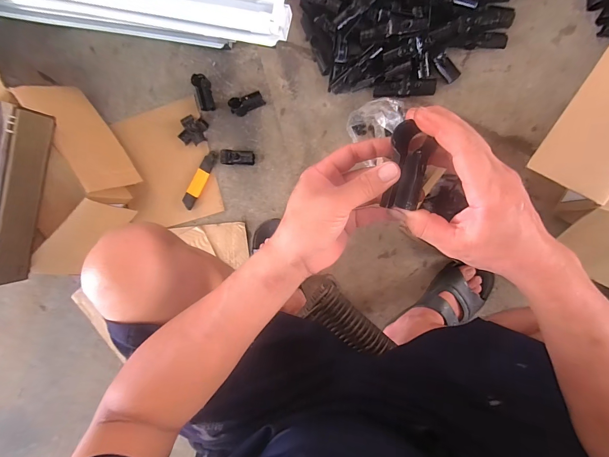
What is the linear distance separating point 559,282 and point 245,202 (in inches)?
24.04

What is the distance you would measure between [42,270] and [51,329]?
220mm

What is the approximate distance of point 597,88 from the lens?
50.9 centimetres

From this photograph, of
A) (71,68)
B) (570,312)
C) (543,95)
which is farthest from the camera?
(71,68)

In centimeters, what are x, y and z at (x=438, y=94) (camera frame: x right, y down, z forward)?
(29.3, -29.2, 65.7)

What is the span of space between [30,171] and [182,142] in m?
0.313

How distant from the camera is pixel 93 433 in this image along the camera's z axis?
28.6cm

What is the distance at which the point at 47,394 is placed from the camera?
93.6 cm

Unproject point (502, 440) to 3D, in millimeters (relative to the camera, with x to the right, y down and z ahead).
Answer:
(226, 242, 344)

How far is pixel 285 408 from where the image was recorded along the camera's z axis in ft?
1.330

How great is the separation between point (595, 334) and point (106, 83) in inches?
40.95

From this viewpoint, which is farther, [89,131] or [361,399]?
[89,131]

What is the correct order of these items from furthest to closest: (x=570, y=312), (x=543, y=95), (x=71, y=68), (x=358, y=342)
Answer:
(x=71, y=68), (x=543, y=95), (x=358, y=342), (x=570, y=312)

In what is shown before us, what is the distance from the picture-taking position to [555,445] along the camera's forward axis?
0.325 m

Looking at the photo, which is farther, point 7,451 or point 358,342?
point 7,451

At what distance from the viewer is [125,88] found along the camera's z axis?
30.78 inches

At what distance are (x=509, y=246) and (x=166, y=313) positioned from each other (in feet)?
1.168

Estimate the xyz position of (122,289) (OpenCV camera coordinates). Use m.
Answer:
(-0.201, 0.067, 0.333)

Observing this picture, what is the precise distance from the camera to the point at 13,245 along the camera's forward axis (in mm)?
645

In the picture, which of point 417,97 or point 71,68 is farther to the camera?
point 71,68

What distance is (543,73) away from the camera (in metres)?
0.643

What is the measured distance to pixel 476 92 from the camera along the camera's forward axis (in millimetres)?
653

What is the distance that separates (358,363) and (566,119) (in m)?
0.541
